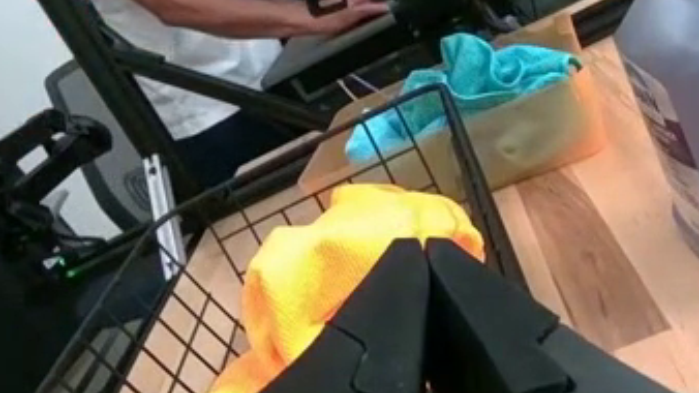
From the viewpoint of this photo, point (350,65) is 115.4 cm away.
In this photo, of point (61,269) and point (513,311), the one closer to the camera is point (513,311).
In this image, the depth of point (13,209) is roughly 85.5 cm.
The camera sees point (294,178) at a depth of 80.7 cm.
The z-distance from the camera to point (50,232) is 91.3 cm.
